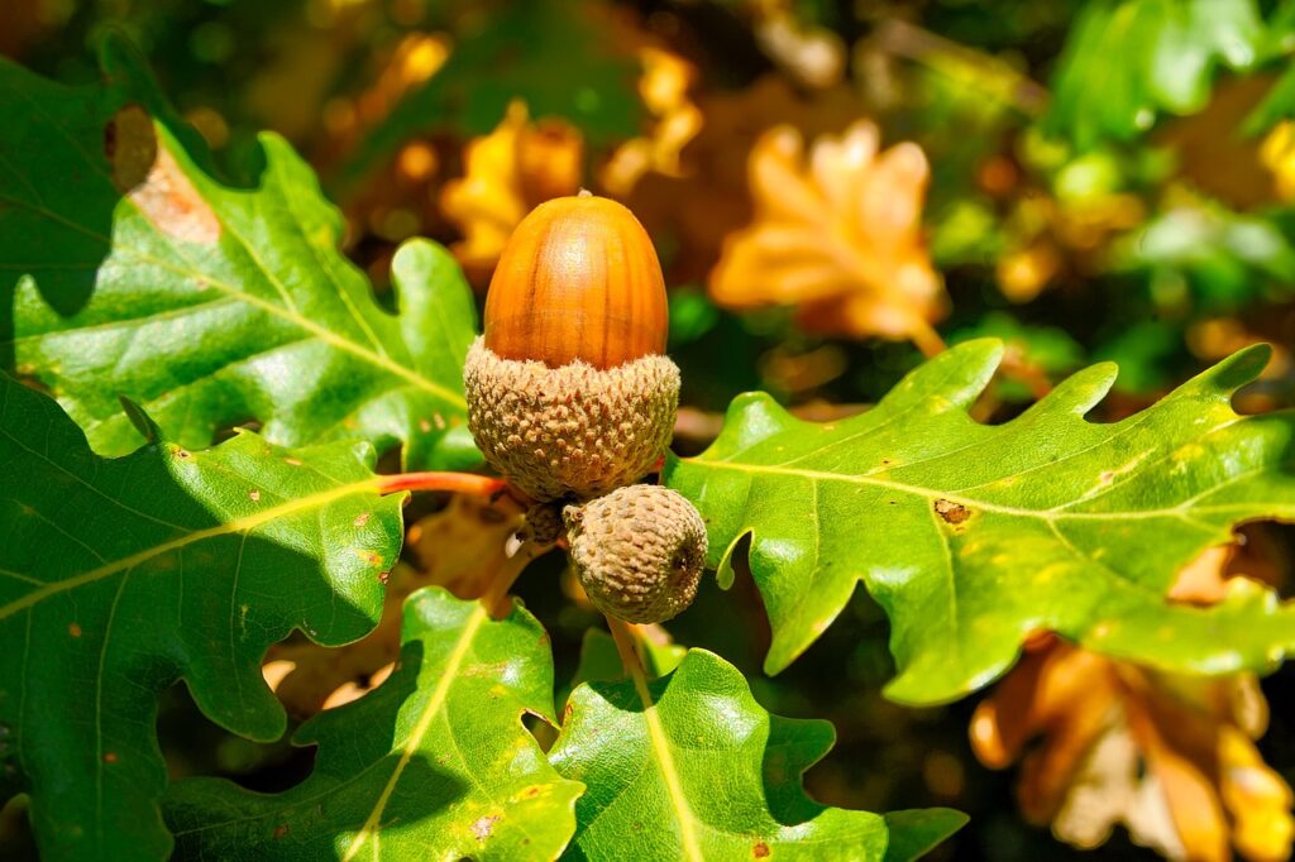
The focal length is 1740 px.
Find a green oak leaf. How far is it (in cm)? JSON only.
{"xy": [705, 774], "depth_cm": 15.6}
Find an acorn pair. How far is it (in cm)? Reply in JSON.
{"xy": [588, 398], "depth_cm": 15.8}
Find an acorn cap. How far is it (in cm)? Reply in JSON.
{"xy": [570, 421], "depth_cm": 15.9}
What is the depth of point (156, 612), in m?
0.149
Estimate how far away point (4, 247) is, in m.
0.176
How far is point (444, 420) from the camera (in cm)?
19.0
